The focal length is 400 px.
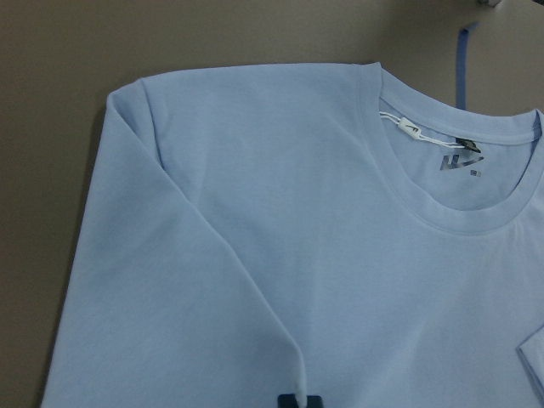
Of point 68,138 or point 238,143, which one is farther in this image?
point 238,143

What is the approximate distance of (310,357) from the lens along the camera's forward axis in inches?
9.26

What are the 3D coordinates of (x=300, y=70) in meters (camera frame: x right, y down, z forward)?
(0.019, -0.090, 0.262)

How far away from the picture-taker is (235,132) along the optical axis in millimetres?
239

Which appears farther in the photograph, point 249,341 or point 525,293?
point 525,293

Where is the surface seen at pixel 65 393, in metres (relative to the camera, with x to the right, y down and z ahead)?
(-0.100, 0.090, 0.189)

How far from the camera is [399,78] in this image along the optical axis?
0.957 ft

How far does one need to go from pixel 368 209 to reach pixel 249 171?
0.086 metres

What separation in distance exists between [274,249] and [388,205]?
0.089m

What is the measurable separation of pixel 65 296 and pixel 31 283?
17 millimetres

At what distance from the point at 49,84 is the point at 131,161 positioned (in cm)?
5.7

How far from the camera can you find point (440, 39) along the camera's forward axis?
31.2 centimetres

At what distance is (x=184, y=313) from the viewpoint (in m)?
0.214

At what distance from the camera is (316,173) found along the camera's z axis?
25.5 centimetres

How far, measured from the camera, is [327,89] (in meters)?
0.267

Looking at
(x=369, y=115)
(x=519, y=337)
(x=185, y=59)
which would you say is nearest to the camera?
(x=185, y=59)

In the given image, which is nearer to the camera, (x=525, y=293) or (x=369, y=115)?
(x=369, y=115)

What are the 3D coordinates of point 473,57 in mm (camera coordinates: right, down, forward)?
(164, -122, 322)

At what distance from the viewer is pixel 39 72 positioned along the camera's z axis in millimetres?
207

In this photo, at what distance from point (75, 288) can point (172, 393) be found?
2.90 inches

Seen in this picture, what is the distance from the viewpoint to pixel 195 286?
0.218m

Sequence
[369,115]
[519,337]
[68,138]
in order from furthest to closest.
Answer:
[519,337] → [369,115] → [68,138]

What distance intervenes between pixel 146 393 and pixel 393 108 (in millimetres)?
240
